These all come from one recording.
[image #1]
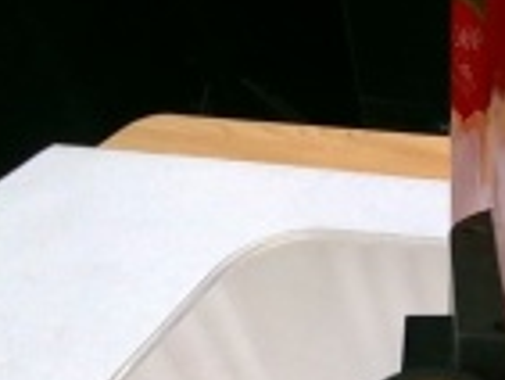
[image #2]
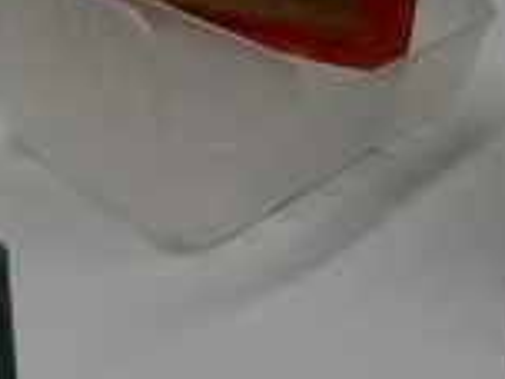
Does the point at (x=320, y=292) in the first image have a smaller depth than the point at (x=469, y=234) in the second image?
Yes
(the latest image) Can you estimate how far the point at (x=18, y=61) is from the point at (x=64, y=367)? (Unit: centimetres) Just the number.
12.6
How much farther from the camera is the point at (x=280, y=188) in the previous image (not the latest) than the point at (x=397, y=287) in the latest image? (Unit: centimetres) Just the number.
17.2
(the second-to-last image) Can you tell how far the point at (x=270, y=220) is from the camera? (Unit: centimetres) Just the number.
41.9
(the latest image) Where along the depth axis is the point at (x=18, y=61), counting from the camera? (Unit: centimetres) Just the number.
28.0
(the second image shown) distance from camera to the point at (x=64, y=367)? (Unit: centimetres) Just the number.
22.0
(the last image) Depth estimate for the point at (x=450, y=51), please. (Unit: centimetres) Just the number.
35.3
